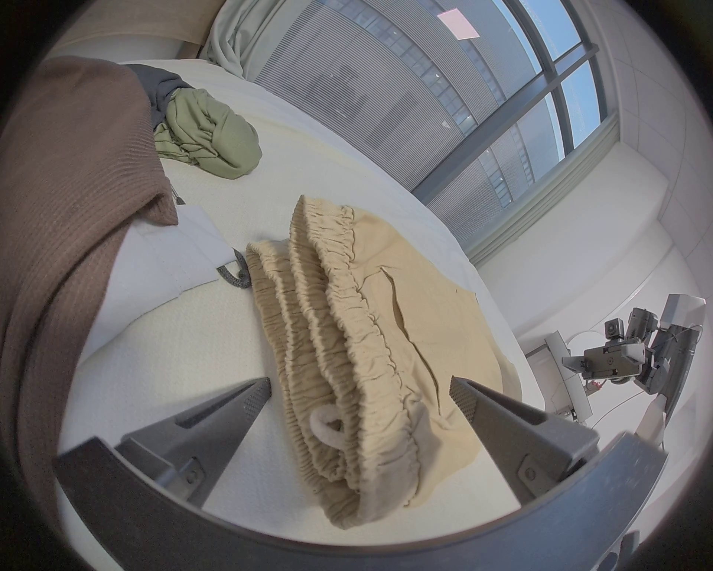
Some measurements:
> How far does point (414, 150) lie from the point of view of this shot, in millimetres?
approximately 1118 mm
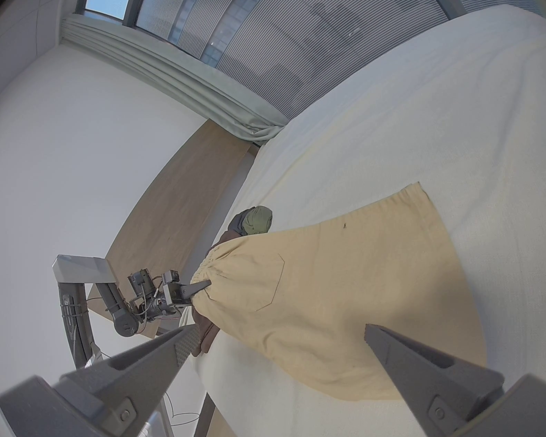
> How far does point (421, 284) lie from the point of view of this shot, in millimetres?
approximately 150 mm
